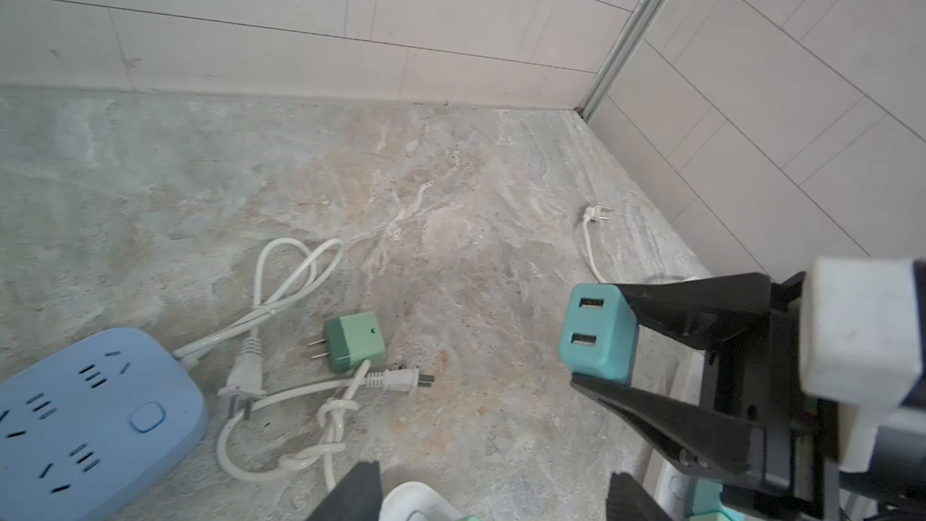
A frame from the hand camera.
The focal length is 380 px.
Suppose the teal two-port plug near (x=597, y=337) and the loose green plug near (x=354, y=342) switched positions. On which side of the teal two-port plug near (x=597, y=337) would the loose green plug near (x=354, y=342) then be, right or left?
=> right
A tray lid slides in from the camera's right side. Which is hidden first: the loose green plug near (x=354, y=342) or the teal two-port plug near (x=597, y=337)?
=> the teal two-port plug
